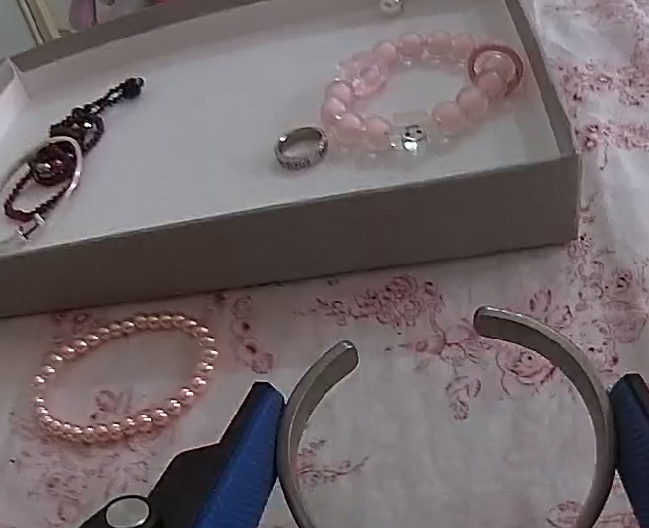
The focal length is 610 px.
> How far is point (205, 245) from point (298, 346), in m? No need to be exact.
Around 0.04 metres, point to point.
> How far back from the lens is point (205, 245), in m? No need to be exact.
0.19 metres, roughly.
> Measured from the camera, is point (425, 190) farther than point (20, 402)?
No.
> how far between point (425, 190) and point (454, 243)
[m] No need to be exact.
approx 0.02 metres
